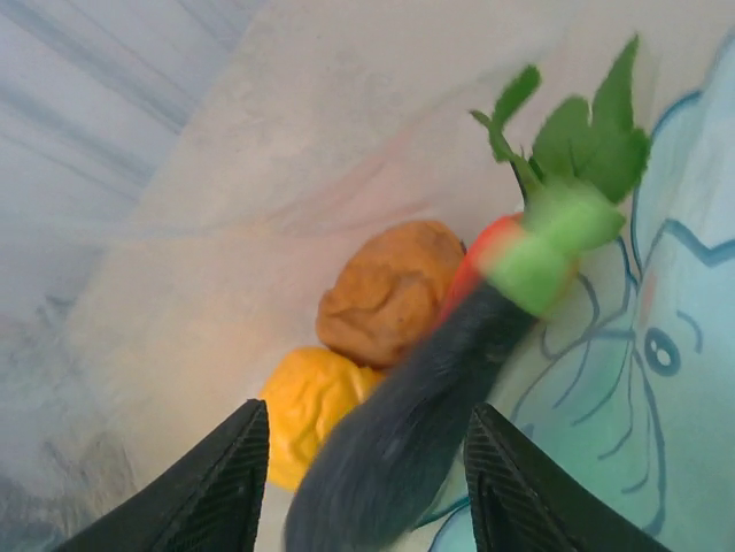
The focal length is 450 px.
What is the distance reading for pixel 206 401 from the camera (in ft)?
1.108

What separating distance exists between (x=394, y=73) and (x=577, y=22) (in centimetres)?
12.9

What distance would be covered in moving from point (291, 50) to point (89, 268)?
34.5 centimetres

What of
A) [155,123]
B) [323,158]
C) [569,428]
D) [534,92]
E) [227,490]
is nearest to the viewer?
[227,490]

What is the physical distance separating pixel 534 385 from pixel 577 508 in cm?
17.7

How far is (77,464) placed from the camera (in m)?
0.390

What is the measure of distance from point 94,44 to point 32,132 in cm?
10.6

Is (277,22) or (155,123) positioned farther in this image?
(155,123)

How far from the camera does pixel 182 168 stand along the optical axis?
45.3cm

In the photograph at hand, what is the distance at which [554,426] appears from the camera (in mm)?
216

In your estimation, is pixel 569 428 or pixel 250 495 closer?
pixel 250 495

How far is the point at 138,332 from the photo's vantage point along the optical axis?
0.405 m

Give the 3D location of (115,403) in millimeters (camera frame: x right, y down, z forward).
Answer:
(-217, 113, 390)

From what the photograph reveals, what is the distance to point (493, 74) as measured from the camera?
0.302 metres

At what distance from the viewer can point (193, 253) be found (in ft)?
1.314

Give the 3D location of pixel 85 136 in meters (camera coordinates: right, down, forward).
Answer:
(-0.293, -0.143, 0.470)

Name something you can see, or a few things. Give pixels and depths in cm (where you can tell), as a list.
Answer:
- brown potato (388, 288)
- blurred dark purple eggplant (402, 426): 11.9 cm

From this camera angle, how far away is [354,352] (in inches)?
9.01
